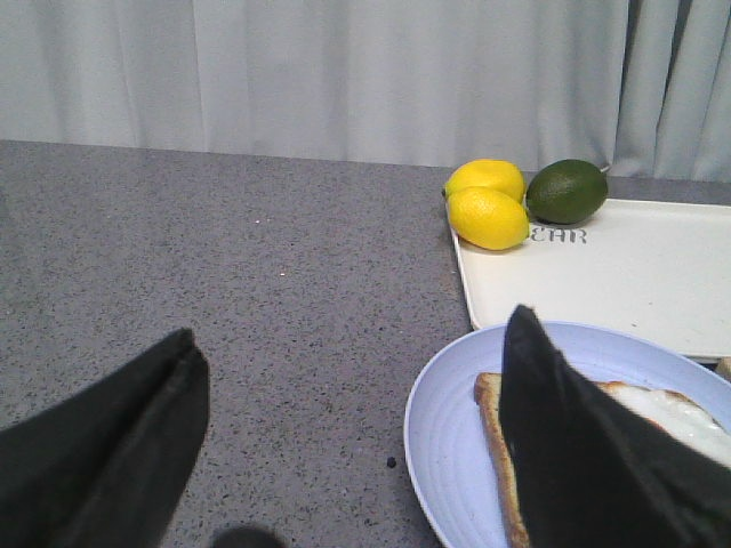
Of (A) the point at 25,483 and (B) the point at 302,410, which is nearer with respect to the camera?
(A) the point at 25,483

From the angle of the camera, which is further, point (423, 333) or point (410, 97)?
point (410, 97)

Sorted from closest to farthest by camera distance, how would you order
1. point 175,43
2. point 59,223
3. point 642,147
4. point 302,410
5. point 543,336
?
point 543,336
point 302,410
point 59,223
point 175,43
point 642,147

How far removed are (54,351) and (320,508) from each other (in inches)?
8.82

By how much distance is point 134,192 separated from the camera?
61.0 centimetres

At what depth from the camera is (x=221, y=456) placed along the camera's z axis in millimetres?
327

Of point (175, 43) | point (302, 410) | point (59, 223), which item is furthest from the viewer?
point (175, 43)

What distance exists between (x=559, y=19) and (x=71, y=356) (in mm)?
577

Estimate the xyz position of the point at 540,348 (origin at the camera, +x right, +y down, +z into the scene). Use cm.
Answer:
(3.0, 1.7, 9.9)

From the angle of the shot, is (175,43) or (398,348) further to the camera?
(175,43)

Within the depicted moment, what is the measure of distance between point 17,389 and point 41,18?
470mm

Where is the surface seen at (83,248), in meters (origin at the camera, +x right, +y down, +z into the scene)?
(-0.254, -0.003, 0.510)

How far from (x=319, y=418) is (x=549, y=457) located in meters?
0.28

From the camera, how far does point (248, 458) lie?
327mm

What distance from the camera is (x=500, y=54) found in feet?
2.11

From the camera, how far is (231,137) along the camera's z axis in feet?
2.27

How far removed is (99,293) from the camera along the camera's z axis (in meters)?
0.45

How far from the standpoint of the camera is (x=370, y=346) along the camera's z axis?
0.41 m

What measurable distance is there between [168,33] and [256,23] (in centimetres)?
10.1

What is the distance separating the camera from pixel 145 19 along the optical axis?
63.0 cm

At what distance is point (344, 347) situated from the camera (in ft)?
1.35

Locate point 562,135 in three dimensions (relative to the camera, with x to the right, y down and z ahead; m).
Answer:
(0.239, -0.141, 0.690)

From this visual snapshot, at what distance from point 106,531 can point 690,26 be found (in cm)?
74.5
